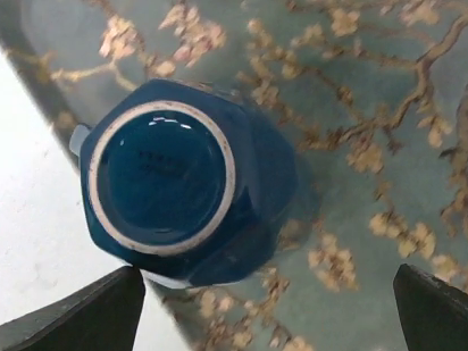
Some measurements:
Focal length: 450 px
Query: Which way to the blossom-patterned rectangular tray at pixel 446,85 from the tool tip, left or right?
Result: right
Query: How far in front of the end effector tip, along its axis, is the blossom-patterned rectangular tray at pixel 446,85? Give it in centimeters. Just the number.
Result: 12.0
